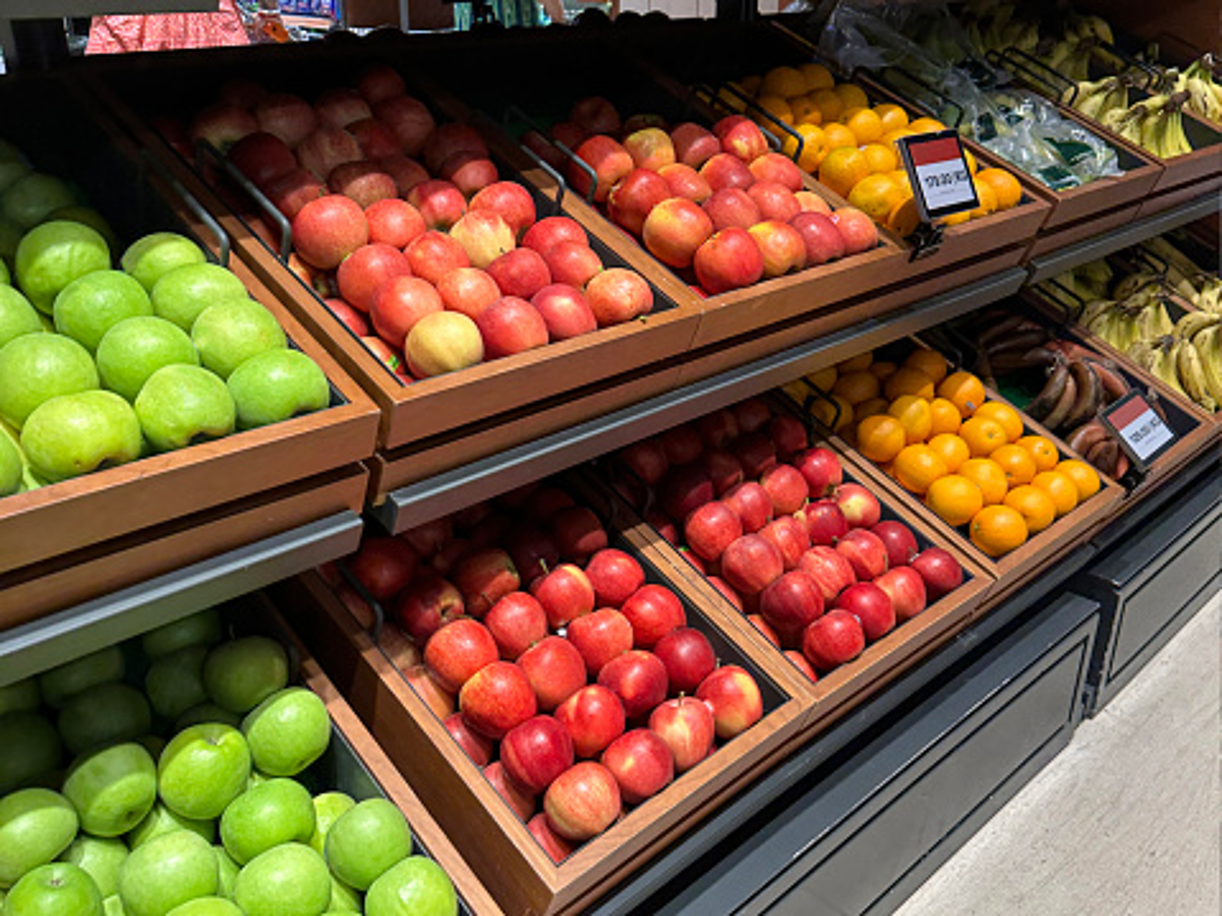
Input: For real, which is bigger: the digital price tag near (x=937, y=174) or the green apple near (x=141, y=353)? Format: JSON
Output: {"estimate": "digital price tag"}
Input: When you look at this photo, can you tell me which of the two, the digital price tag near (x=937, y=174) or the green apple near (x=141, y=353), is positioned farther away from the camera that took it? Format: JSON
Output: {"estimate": "digital price tag"}
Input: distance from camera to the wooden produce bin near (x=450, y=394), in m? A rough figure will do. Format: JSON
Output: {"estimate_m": 1.4}
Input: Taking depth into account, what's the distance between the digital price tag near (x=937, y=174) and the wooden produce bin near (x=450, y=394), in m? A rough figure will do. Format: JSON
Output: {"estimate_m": 0.7}
